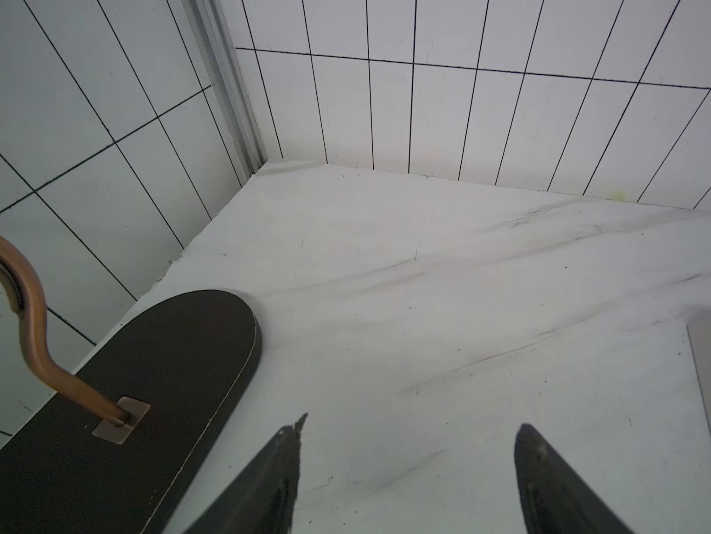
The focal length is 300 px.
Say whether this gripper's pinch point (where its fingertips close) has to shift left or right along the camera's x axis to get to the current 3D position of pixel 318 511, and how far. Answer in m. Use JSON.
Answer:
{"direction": "left", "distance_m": 0.035}

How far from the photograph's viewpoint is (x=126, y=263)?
1.192 ft

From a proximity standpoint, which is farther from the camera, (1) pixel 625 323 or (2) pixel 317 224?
(2) pixel 317 224

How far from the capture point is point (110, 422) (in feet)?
0.71

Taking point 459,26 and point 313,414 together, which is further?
point 459,26

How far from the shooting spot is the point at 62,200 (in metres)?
0.31

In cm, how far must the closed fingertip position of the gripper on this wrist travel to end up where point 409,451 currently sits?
13.3

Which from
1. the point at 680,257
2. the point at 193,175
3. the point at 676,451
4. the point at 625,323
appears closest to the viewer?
the point at 676,451

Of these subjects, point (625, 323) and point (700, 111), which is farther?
point (700, 111)

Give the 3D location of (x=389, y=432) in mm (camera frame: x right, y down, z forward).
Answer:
(26, 111, 214)

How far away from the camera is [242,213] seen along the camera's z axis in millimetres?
391

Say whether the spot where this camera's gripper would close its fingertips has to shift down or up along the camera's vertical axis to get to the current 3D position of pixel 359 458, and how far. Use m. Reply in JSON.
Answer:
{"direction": "down", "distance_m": 0.072}

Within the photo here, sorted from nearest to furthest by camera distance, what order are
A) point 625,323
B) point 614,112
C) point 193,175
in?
point 625,323 → point 614,112 → point 193,175

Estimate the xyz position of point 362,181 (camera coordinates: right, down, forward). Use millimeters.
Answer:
(14, -113, 425)

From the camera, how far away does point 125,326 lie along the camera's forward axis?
10.72 inches

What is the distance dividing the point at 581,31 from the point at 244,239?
428 millimetres

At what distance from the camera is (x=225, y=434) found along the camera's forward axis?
0.743 ft

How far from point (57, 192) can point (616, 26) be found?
1.851 ft

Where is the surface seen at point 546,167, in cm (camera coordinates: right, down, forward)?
(27.2, -13.3, 39.1)

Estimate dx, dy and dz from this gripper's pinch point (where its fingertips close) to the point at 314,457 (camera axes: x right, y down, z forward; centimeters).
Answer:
(-4.0, 7.2, 11.6)

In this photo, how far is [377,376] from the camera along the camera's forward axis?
0.24 m

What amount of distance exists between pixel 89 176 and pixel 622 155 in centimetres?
61.0

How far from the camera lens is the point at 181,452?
8.28 inches

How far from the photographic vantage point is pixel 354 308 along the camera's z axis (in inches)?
11.24

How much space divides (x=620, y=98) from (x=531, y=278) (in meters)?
0.24

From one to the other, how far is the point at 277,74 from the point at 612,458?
0.52 m

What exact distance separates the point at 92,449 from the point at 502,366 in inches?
11.31
